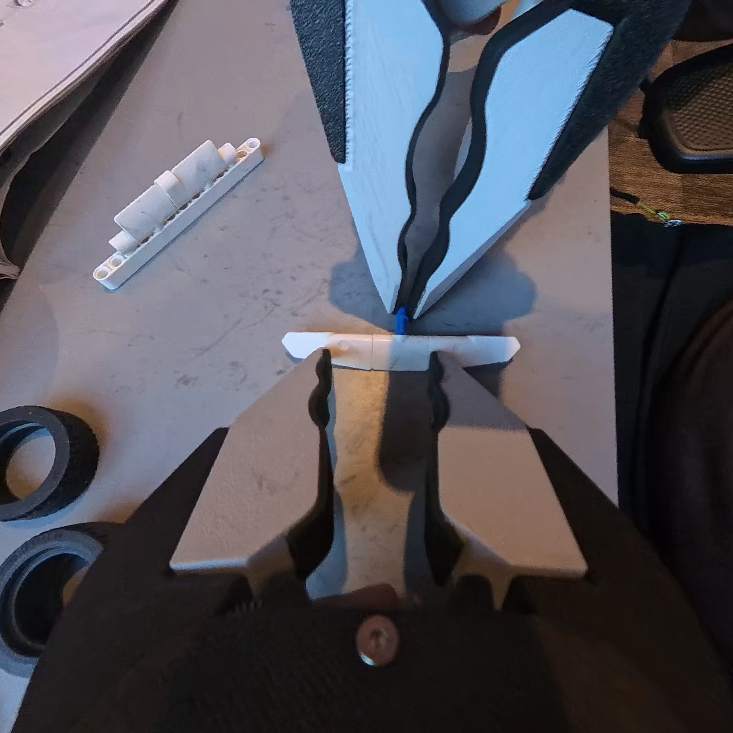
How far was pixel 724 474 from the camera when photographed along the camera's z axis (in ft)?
0.63

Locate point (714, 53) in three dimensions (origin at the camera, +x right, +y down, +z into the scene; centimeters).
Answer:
(20.9, -18.7, 22.0)

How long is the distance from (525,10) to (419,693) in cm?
15.2

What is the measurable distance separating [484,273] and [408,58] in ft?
0.32

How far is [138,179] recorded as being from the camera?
197mm

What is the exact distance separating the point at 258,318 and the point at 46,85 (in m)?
0.16

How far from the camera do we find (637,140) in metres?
1.08

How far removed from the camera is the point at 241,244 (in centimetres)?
18.3

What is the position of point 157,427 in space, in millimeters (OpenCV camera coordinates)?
(-87, 26, 155)

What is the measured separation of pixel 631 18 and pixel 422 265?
0.08 meters

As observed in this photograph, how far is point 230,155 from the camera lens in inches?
7.20

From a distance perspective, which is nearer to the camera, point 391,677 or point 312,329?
point 391,677

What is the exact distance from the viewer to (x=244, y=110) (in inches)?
8.31

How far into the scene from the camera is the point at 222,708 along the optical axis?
0.04m

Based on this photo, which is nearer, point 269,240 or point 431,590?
point 431,590

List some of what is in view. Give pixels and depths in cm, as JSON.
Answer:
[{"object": "white beam", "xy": [179, 213], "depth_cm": 18.0}, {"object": "table", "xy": [193, 367], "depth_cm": 16.3}, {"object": "open booklet", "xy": [20, 73], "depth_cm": 20.6}, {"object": "blue pin", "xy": [401, 320], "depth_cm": 15.9}]

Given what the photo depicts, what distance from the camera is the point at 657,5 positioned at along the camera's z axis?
84mm

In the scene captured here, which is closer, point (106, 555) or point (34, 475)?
point (106, 555)
